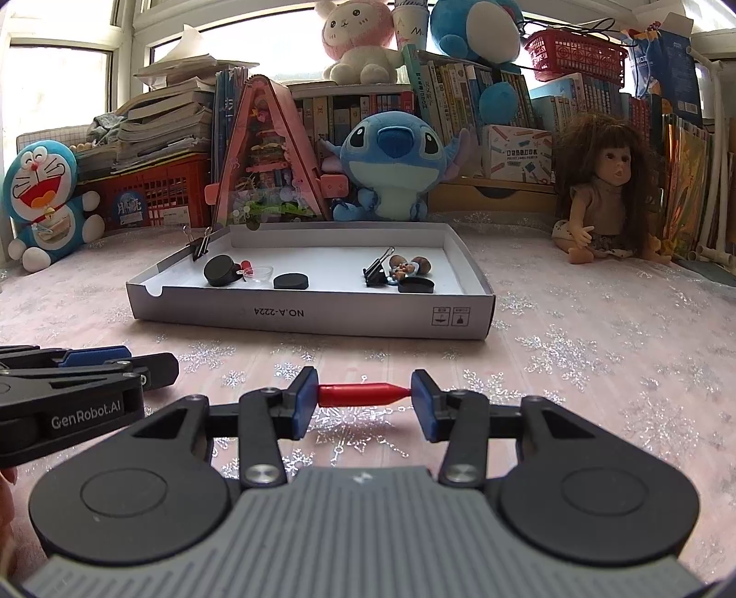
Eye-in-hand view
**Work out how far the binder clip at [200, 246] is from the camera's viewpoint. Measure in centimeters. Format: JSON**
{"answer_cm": 36.3}

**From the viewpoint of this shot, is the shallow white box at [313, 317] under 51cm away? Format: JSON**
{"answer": true}

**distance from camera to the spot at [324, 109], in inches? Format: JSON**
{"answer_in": 20.6}

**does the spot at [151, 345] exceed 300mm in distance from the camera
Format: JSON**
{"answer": false}

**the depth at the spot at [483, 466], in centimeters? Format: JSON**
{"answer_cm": 5.9}

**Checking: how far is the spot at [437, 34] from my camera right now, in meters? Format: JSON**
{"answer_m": 0.487}

